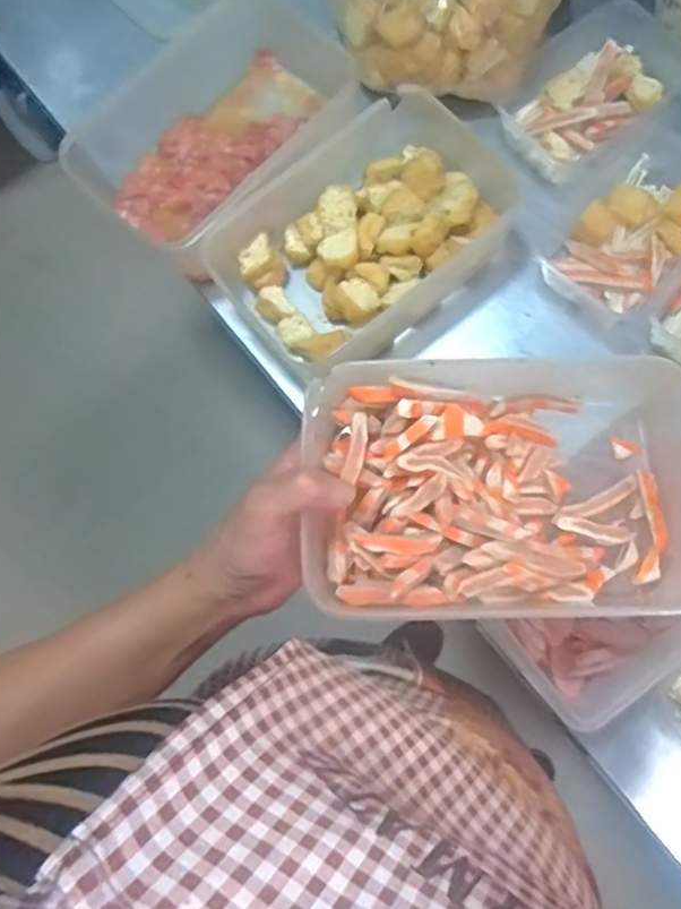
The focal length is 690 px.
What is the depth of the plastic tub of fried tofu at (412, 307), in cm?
57.9
